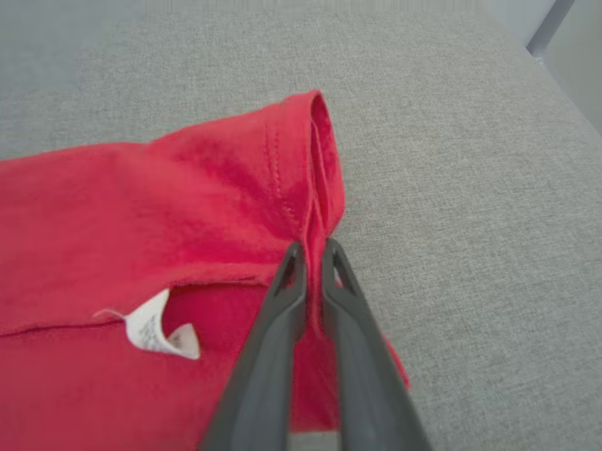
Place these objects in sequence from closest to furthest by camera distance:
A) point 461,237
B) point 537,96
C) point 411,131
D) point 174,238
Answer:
point 174,238 < point 461,237 < point 411,131 < point 537,96

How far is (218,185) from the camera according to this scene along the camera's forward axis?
136mm

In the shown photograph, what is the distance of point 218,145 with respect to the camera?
13.2cm

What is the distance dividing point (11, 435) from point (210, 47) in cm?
23.7

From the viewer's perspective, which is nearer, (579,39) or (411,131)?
(411,131)

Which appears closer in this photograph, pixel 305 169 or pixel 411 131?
pixel 305 169

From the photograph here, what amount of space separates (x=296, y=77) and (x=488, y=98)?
0.450ft

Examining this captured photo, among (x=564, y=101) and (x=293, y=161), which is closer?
(x=293, y=161)

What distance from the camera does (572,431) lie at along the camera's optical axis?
0.128 metres

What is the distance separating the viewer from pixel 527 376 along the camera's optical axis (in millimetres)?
135

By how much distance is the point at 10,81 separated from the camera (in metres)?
0.191

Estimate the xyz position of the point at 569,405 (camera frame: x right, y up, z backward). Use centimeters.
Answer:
(11.9, -8.0, -13.2)

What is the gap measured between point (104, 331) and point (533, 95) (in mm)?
309

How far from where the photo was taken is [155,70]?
20.1cm

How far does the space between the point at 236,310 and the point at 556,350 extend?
14.9 centimetres

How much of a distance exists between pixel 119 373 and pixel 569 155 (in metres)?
0.281

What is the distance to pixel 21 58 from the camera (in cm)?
20.3

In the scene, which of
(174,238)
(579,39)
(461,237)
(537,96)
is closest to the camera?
(174,238)

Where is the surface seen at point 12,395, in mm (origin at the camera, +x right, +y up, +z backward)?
(-112, -66, -114)

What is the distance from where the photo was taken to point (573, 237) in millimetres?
169

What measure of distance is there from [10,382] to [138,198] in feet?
0.288

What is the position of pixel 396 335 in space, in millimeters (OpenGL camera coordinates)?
(42, -49, -138)

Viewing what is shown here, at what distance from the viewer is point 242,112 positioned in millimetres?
188
